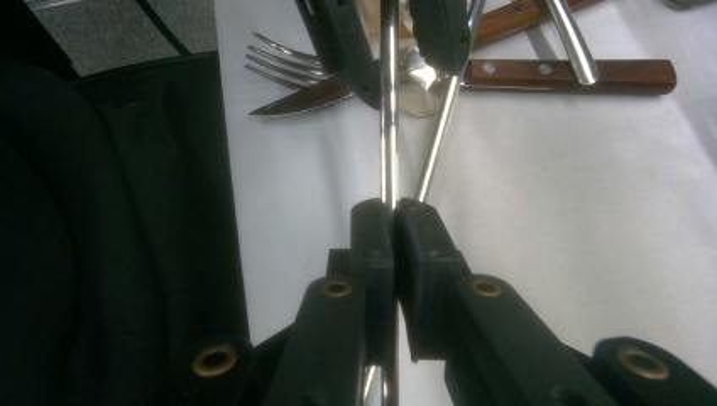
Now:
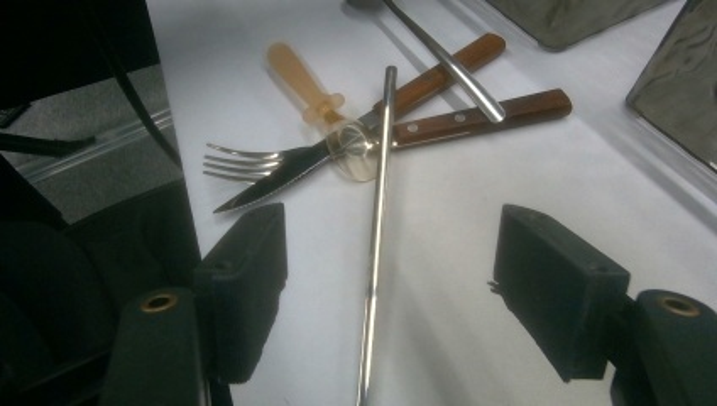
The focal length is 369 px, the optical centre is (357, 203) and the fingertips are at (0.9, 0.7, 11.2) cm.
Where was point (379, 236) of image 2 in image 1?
[426, 184]
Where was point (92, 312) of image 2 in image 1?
[106, 184]
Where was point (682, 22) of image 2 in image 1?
out of view
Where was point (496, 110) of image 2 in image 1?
[590, 71]
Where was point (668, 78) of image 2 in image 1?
out of view
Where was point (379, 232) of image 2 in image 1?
[428, 179]
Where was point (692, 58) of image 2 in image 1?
out of view
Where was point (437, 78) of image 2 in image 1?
[531, 11]
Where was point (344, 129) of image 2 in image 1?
[410, 50]
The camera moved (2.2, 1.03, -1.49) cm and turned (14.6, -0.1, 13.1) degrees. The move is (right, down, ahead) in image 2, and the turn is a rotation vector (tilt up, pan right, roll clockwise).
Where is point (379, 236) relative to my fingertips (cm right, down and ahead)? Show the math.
Match in image 1: (426, 184)
Lens distortion: small
Without the rotation = (426, 184) rotated by (-14.6, 0.1, -13.1) degrees = (432, 263)
Disparity in x = 432 - 379 = 53 px
Pixels from centre = 432 - 357 = 75 px
Depth = (focal length × move right - pixels from centre × move ahead) / disparity = (369 × 2.2 - 75 × (-1.49)) / 53 = (811.8 - (-111.75)) / 53 = 923.55 / 53 = 17.4 cm
Right of the camera = (x - centre x) × depth / focal length = (379 - 357) × 17.4 / 369 = 1.0 cm
Down from the camera = (y - centre y) × depth / focal length = (236 - 203) × 17.4 / 369 = 1.6 cm
Offset = (right, down, depth) - fingertips = (1.0, 1.6, 17.4) - (0.9, 0.7, 11.2) = (0.1, 0.9, 6.2) cm
Would the fingertips close on that exact spot? no
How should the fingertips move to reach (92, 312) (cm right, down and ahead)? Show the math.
Match in image 1: (106, 184)
Lens distortion: small
Without the rotation = (106, 184) rotated by (-14.6, 0.1, -13.1) degrees = (110, 339)
Disparity in y = 339 - 312 = 27 px
Pixels from centre = 339 - 203 = 136 px
Depth = (focal length × move down - pixels from centre × move ahead) / disparity = (369 × 1.03 - 136 × (-1.49)) / 27 = (380.07 - (-202.64)) / 27 = 582.71 / 27 = 21.6 cm
Right of the camera ≈ -15.7 cm
Down from the camera ≈ 6.5 cm
Offset = (right, down, depth) - fingertips = (-15.7, 6.5, 21.6) - (0.9, 0.7, 11.2) = (-16.6, 5.8, 10.4) cm
Would the fingertips close on that exact spot? no
